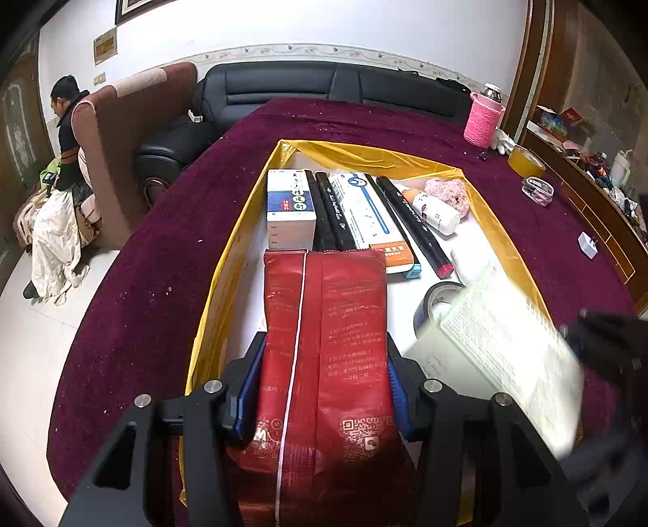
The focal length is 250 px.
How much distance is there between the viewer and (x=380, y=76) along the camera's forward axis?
1.117m

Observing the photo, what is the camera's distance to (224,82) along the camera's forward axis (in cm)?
108.2

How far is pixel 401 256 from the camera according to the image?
174 millimetres

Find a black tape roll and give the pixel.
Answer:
(435,300)

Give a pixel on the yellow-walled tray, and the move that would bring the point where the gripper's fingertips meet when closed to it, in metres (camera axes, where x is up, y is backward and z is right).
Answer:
(239, 259), offset (0.043, -0.029, -0.056)

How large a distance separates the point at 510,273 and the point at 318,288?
166 mm

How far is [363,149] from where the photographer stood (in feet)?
0.827

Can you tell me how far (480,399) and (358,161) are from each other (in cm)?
25.7

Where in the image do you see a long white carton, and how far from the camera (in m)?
(371, 214), 0.204 m

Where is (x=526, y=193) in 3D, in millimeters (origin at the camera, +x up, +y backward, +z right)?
(159, -363, 412)

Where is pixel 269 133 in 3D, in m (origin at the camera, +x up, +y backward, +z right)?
(0.231, -0.364, -0.090)

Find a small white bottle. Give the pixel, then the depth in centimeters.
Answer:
(438, 211), 21.2 centimeters

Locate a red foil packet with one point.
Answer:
(324, 357)

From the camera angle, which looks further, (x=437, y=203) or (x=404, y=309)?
(x=437, y=203)

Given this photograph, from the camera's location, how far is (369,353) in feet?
0.328

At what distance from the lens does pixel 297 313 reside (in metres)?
0.120

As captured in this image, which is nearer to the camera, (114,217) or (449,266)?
(449,266)

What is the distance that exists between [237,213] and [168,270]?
0.280 feet

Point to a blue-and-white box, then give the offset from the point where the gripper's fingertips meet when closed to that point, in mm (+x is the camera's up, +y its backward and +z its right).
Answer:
(290, 206), offset (81, -41, -23)

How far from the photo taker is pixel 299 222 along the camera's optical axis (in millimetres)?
165

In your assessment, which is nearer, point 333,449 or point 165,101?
point 333,449

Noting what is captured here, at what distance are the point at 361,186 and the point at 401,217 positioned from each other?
5.0 cm

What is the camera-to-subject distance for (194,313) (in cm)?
14.9
